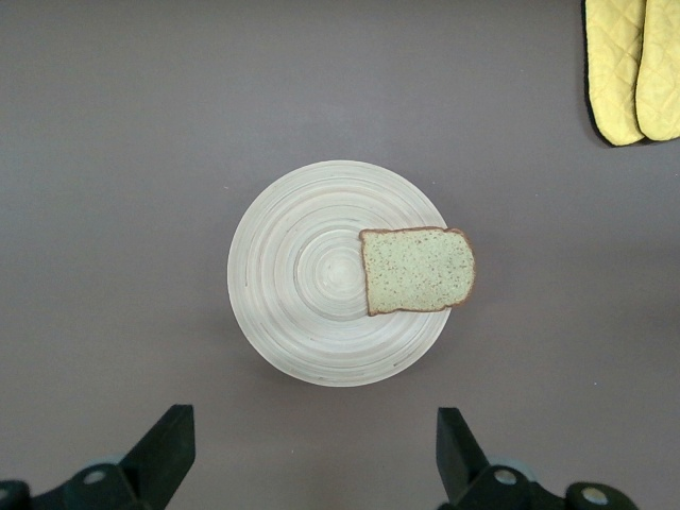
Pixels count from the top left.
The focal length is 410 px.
How far does the pale wooden plate seen at (291, 281) sit from the gripper fingertips (centimetres)? Number only. -> 40.2
